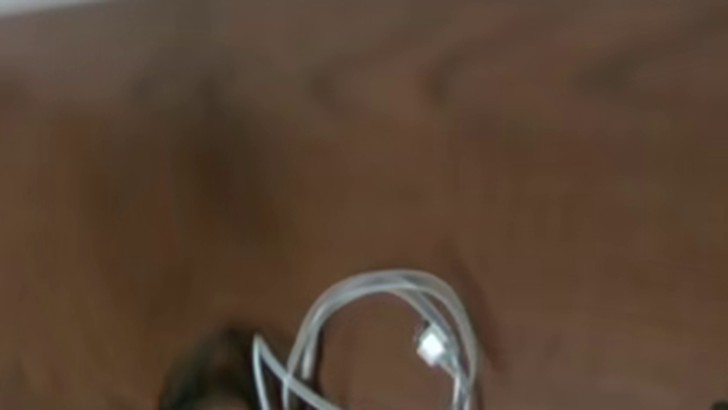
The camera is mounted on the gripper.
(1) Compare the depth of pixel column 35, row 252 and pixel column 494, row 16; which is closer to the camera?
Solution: pixel column 494, row 16
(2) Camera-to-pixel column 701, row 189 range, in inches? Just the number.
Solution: 12.7
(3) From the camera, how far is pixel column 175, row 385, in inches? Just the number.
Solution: 19.2
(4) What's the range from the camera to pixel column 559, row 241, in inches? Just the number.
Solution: 14.1
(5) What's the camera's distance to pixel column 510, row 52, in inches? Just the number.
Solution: 15.9
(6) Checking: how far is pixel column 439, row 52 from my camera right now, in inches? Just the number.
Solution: 17.1
